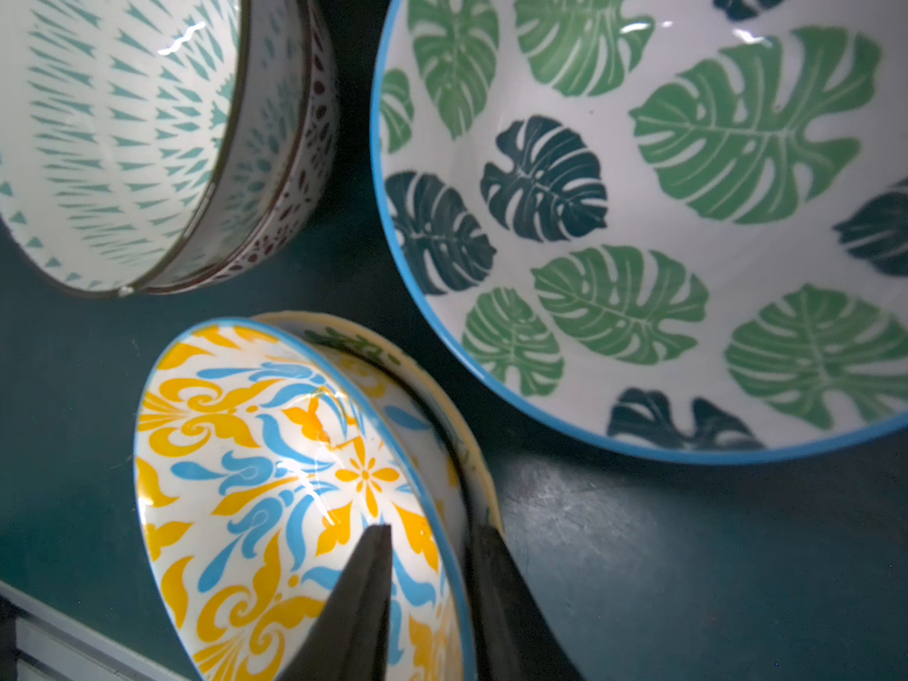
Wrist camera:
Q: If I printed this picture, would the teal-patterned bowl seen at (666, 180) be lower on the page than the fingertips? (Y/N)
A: N.
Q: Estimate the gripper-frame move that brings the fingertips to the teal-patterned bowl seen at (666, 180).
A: Right by 6.7 centimetres, then up by 7.6 centimetres, then forward by 5.6 centimetres.
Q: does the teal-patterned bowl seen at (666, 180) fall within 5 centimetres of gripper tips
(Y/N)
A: N.
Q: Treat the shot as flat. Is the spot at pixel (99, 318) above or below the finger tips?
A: Above.
